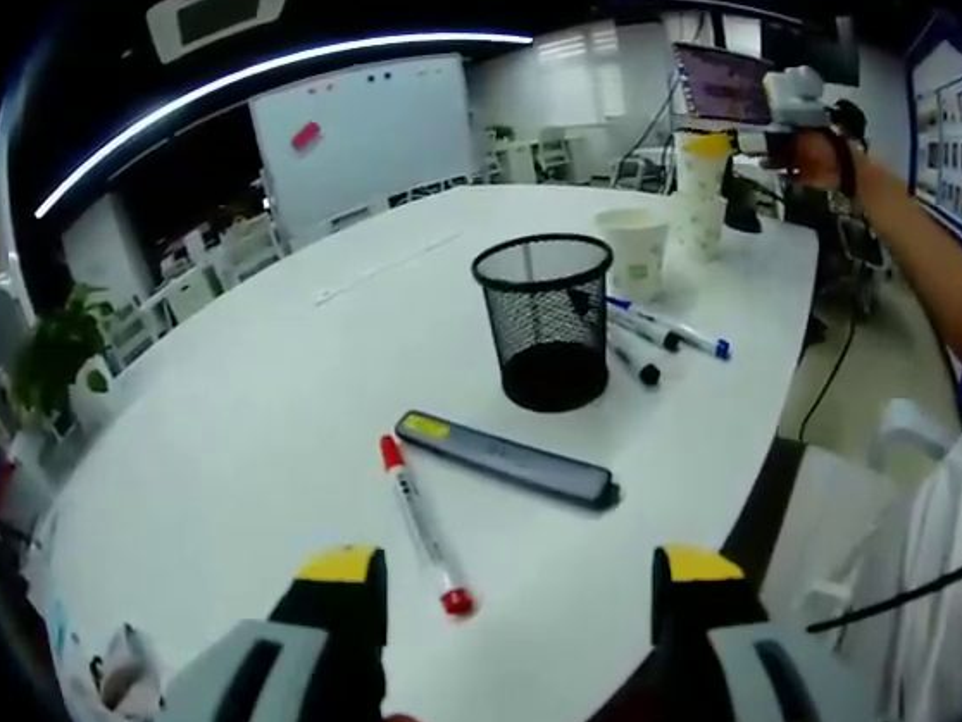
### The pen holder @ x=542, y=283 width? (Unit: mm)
Roughly 70 millimeters.

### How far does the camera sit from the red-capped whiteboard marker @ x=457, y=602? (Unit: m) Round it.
Its depth is about 0.14 meters.

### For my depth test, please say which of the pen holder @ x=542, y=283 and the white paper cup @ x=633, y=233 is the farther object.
The white paper cup, I'd say.

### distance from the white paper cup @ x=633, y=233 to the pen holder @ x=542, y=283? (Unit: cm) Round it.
About 16 centimeters apart.

